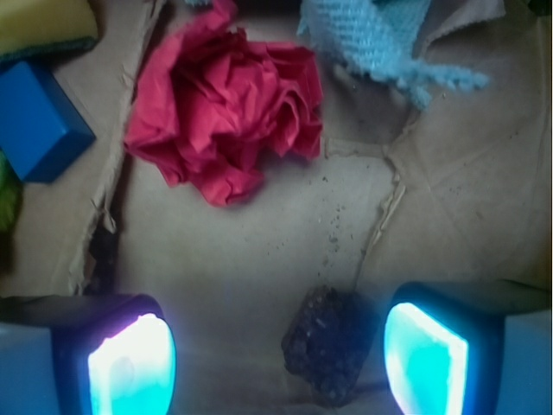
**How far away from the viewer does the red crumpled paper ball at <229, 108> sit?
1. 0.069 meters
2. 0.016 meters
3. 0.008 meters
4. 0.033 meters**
1.

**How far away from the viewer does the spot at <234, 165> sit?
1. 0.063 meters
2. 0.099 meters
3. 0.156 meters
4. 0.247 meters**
2.

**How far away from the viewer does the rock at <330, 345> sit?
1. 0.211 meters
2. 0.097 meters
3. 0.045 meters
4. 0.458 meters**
2.

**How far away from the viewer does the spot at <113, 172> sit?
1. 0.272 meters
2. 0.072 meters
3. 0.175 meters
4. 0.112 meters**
4.

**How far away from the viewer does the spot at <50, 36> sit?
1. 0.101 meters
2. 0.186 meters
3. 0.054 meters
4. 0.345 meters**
1.

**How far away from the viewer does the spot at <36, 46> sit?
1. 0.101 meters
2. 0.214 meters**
1.

